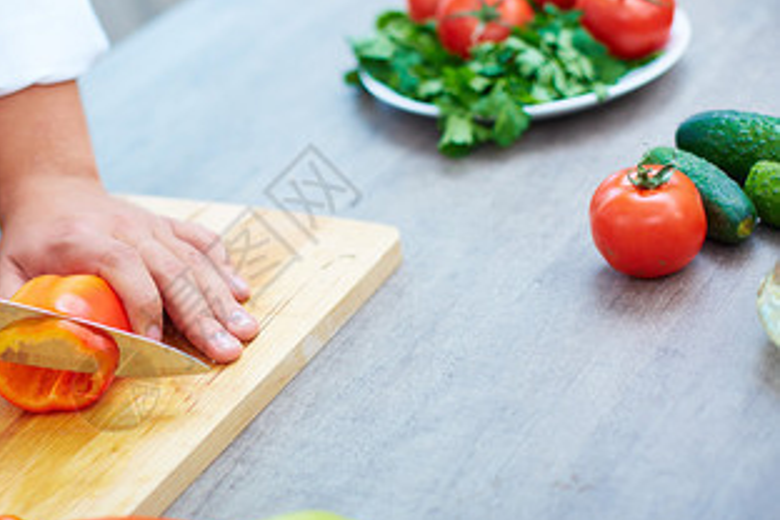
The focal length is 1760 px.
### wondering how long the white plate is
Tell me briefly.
The longest measurement of the white plate is around 23 centimetres.

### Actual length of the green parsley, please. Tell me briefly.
The real-world length of the green parsley comes to approximately 22 centimetres.

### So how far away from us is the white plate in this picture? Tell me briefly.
The estimated depth of the white plate from the camera is 125 centimetres.

